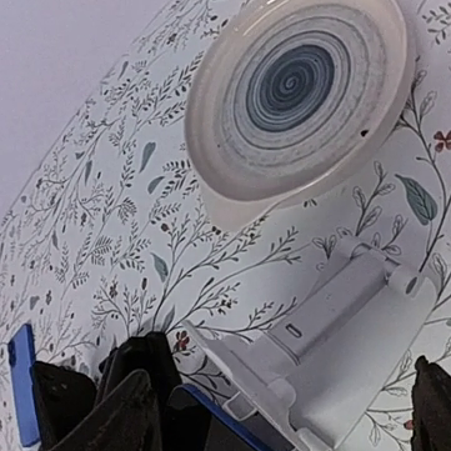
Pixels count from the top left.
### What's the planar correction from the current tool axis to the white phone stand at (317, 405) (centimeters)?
Right 2.1 centimetres and down 12.1 centimetres.

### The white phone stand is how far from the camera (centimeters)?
About 21.3 centimetres.

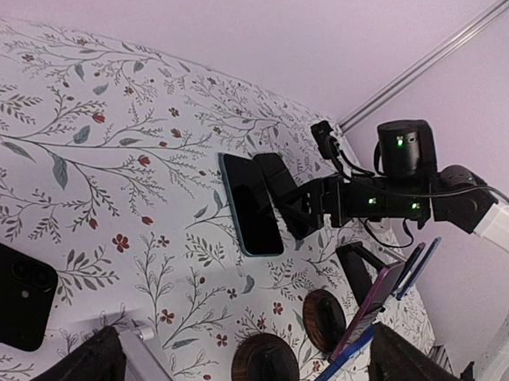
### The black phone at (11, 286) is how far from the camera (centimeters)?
About 16.7 centimetres.

